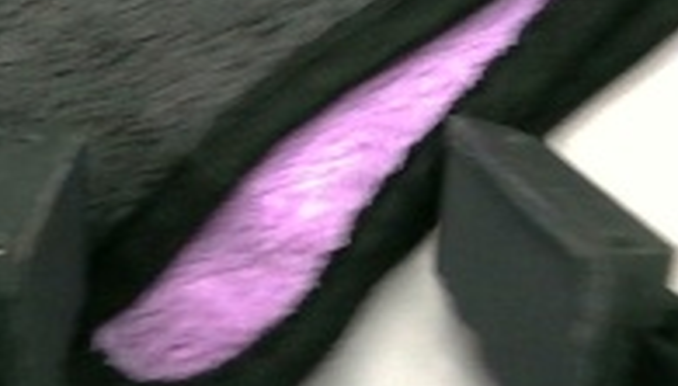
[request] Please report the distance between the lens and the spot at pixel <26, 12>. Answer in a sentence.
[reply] The spot at pixel <26, 12> appears at a camera distance of 12.9 cm.
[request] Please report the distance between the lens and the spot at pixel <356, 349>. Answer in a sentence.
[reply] The spot at pixel <356, 349> appears at a camera distance of 11.1 cm.
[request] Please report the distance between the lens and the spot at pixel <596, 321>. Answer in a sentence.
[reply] The spot at pixel <596, 321> appears at a camera distance of 6.9 cm.
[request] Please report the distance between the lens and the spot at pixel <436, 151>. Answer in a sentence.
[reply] The spot at pixel <436, 151> appears at a camera distance of 9.8 cm.
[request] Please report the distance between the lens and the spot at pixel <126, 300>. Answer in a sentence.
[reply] The spot at pixel <126, 300> appears at a camera distance of 9.7 cm.
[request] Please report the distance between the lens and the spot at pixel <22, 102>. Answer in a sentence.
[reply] The spot at pixel <22, 102> appears at a camera distance of 12.1 cm.
